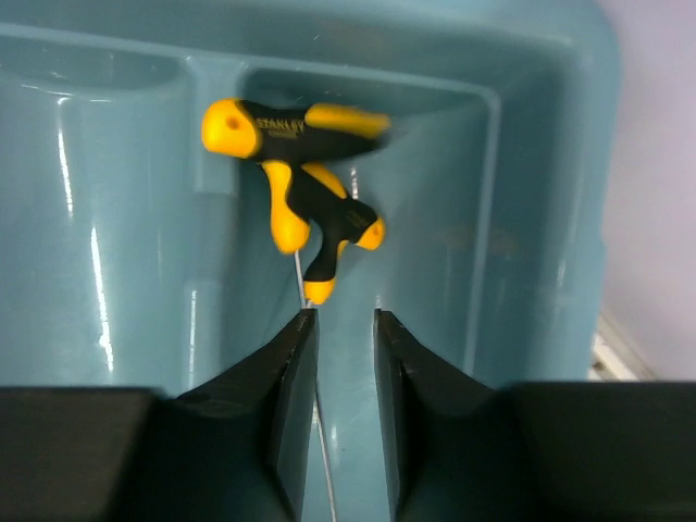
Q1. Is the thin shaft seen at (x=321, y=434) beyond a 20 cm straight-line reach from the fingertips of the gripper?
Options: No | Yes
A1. No

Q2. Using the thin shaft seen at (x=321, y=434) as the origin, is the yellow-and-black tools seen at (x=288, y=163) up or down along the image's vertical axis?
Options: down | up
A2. up

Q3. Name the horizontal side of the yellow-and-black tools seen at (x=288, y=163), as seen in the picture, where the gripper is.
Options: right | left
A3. right

